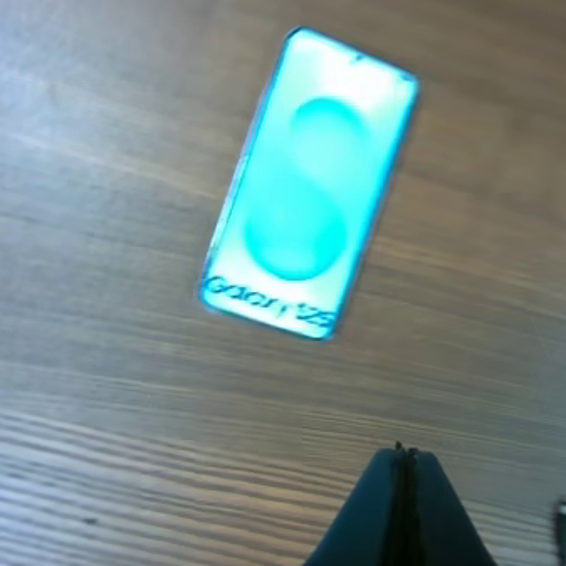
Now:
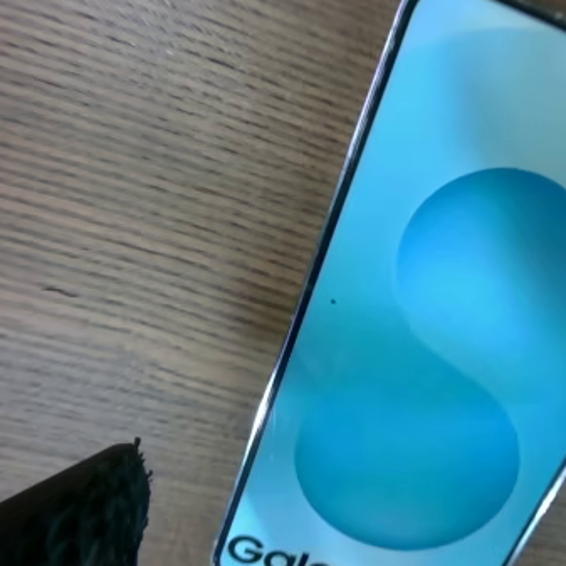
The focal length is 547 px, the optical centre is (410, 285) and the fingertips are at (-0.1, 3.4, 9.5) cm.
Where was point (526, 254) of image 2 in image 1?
[336, 133]
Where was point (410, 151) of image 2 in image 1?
[290, 91]
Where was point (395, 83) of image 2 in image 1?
[284, 66]
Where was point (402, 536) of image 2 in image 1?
[294, 272]
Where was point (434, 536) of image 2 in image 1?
[308, 272]
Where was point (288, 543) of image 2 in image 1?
[238, 280]
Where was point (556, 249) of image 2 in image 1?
[348, 131]
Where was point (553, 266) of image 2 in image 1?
[347, 138]
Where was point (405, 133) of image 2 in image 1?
[289, 84]
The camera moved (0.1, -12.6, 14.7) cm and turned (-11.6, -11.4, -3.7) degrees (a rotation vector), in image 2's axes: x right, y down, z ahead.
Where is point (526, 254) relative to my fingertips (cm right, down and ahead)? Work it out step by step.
Match in image 1: (336, 133)
Lens distortion: small
Corrected for the turn = (336, 133) rotated by (11.6, 11.4, 3.7) degrees = (459, 4)
Shift in y = 4 - 254 = -250 px
Pixels from centre = 4 - 285 = -281 px
Depth = (focal length × move down - pixels from centre × move ahead) / shift = (547 × (-12.6) - (-281) × 14.7) / (-250) = (-6892.2 - (-4130.7)) / (-250) = -2761.5 / (-250) = 11.0 cm
Right of the camera = (x - centre x) × depth / focal length = (526 - 410) × 11.0 / 547 = 2.3 cm
Down from the camera = (y - centre y) × depth / focal length = (254 - 285) × 11.0 / 547 = -0.6 cm
From the fingertips = (right, down, depth) - fingertips = (2.3, -0.6, 11.0) - (-0.1, 3.4, 9.5) = (2.4, -4.0, 1.5) cm
Between the fingers? no
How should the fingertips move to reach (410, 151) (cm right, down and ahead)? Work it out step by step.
Match in image 1: (290, 91)
Lens distortion: small
Corrected for the turn = (290, 91) rotated by (11.6, 11.4, 3.7) degrees = (412, -44)
Shift in y = -44 - 151 = -195 px
Pixels from centre = -44 - 285 = -329 px
Depth = (focal length × move down - pixels from centre × move ahead) / shift = (547 × (-12.6) - (-329) × 14.7) / (-195) = (-6892.2 - (-4836.3)) / (-195) = -2055.9 / (-195) = 10.5 cm
Right of the camera = (x - centre x) × depth / focal length = (410 - 410) × 10.5 / 547 = 0.0 cm
Down from the camera = (y - centre y) × depth / focal length = (151 - 285) × 10.5 / 547 = -2.6 cm
From the fingertips = (right, down, depth) - fingertips = (0.0, -2.6, 10.5) - (-0.1, 3.4, 9.5) = (0.1, -6.0, 1.0) cm
Between the fingers? no
